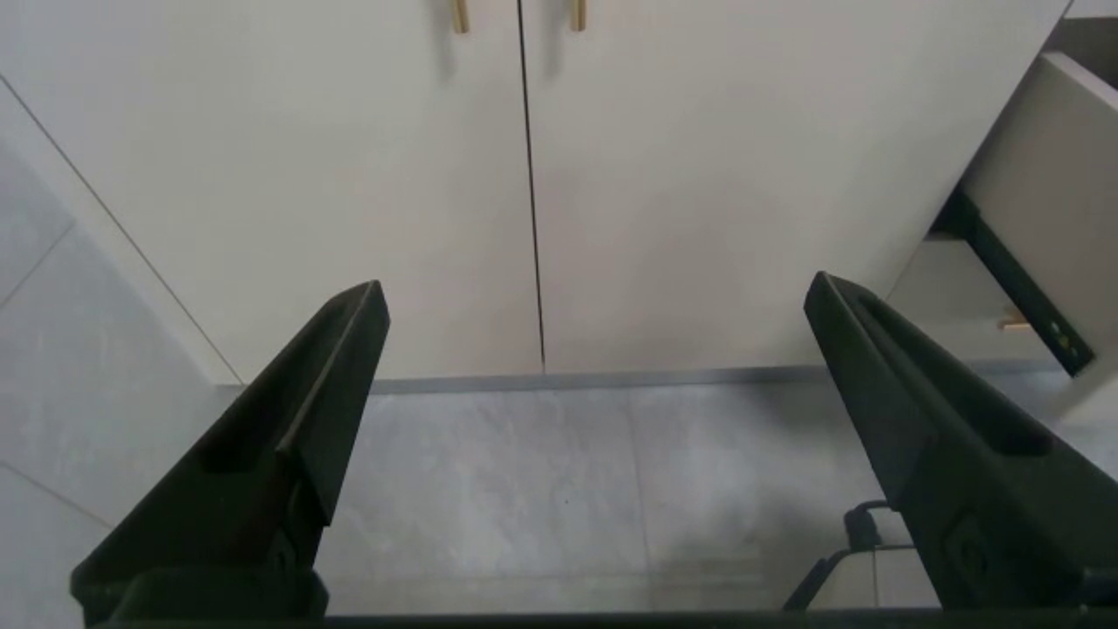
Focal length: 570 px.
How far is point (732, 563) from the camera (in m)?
0.681
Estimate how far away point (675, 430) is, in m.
0.797
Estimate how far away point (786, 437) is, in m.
0.792
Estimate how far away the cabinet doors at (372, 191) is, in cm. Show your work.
Actual size ≈ 36.8 cm
Edges: (95, 191), (528, 191)
Size in the image = 528 − 95 = 433 px
Depth = focal length × actual size / size in the image = 570 × 36.8 / 433 = 48.4 cm
